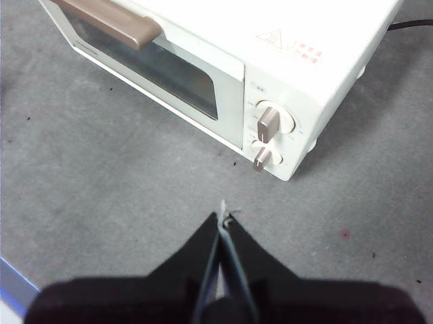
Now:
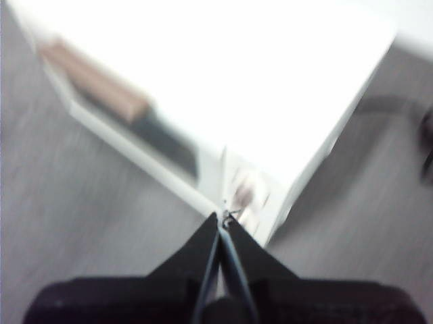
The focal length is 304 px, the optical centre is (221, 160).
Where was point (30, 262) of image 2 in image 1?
[55, 206]
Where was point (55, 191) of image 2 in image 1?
[71, 135]
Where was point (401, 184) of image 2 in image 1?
out of view
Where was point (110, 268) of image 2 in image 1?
[134, 207]
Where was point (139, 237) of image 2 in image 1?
[159, 176]
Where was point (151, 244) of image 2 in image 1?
[173, 182]
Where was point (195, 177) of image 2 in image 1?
[213, 109]
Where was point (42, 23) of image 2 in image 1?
out of view
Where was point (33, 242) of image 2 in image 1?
[55, 186]
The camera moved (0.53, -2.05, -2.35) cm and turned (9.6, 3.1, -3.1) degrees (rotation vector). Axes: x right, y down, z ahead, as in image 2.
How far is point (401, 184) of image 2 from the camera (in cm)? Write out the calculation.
Match in image 1: out of view, so can't triangulate
Estimated depth ≈ 45.7 cm
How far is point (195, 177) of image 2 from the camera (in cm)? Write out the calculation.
Match in image 1: (213, 109)
Lens distortion: small
Corrected for the turn = (213, 109) rotated by (-9.6, -3.1, 3.1) degrees = (198, 160)
Disparity in y = 160 − 177 = -17 px
Pixels from centre = 160 − 160 = 0 px
Depth = (focal length × move down − pixels from centre × move ahead) ÷ disparity = (304 × (-2.05) − 0 × (-2.35)) ÷ (-17) = (-623.2 − 0) ÷ (-17) = -623.2 ÷ (-17) = 36.7 cm
